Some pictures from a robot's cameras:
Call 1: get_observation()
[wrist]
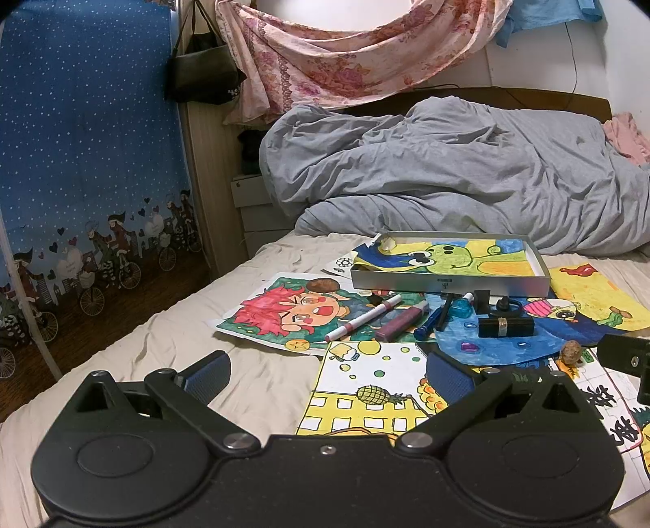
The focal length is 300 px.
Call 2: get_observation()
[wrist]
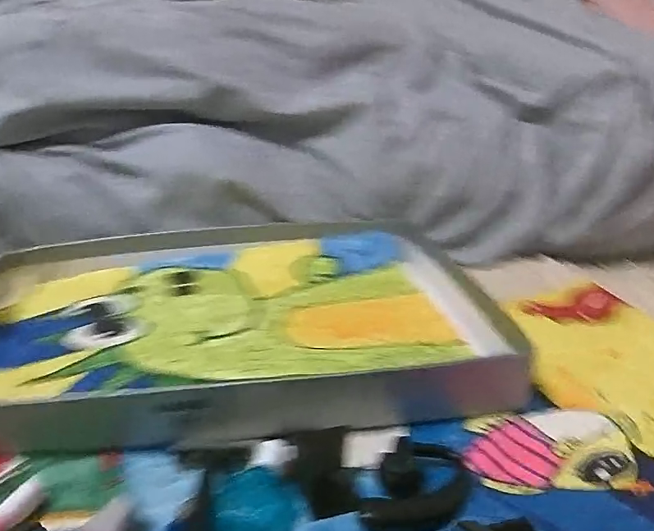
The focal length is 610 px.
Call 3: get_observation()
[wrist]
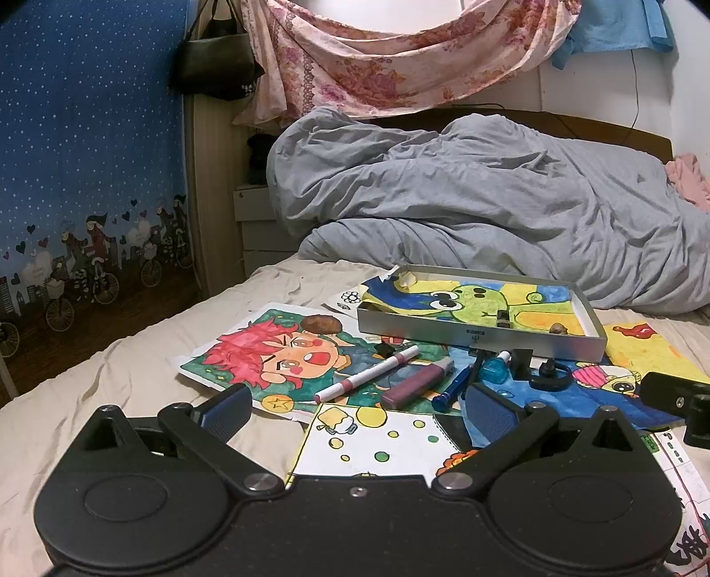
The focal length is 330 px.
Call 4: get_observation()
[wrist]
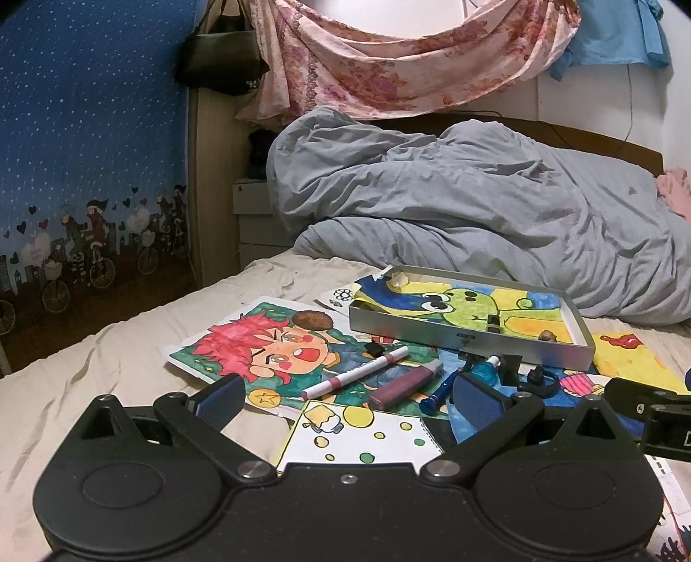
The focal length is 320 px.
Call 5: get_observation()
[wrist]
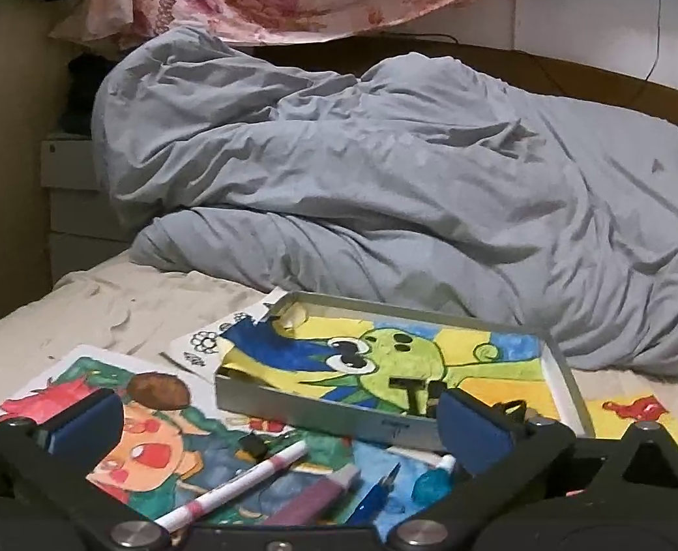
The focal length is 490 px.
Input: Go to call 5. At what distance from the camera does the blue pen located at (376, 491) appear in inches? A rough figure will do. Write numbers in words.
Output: Thirteen inches
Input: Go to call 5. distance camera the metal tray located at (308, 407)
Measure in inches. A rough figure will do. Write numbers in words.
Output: Sixteen inches
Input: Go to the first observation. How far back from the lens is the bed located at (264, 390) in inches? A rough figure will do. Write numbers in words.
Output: Twelve inches
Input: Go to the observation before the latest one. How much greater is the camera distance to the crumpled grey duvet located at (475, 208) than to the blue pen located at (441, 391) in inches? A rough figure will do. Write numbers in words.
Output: Thirteen inches
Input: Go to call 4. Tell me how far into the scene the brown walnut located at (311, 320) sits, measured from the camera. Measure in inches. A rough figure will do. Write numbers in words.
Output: Nineteen inches
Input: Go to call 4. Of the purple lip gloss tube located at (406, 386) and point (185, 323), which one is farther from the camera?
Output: Point (185, 323)
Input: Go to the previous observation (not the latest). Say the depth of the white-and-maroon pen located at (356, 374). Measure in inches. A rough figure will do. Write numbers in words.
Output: Thirteen inches
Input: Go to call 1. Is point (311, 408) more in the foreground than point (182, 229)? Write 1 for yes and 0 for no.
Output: 1
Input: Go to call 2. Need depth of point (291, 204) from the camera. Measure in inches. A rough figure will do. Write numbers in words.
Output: Twenty inches
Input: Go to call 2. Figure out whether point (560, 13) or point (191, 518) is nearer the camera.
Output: Point (191, 518)
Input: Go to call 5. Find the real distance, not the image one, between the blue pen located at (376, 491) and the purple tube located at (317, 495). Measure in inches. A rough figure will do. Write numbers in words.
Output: Two inches
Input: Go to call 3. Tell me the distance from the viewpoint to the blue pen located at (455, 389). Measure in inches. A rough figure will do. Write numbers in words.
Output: Thirteen inches
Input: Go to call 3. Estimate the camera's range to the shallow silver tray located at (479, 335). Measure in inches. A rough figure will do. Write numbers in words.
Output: Sixteen inches
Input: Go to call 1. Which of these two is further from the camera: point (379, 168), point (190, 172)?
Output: Point (190, 172)
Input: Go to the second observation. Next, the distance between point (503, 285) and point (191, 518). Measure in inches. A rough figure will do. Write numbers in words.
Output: Thirteen inches
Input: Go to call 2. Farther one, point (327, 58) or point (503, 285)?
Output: Point (327, 58)
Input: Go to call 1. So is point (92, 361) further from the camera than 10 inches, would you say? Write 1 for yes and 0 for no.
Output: 1
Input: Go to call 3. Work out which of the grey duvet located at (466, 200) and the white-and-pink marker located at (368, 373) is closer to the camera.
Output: The white-and-pink marker
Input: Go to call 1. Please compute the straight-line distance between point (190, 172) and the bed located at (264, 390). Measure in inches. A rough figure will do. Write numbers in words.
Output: Forty-four inches
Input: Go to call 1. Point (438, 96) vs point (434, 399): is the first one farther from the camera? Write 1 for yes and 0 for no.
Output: 1
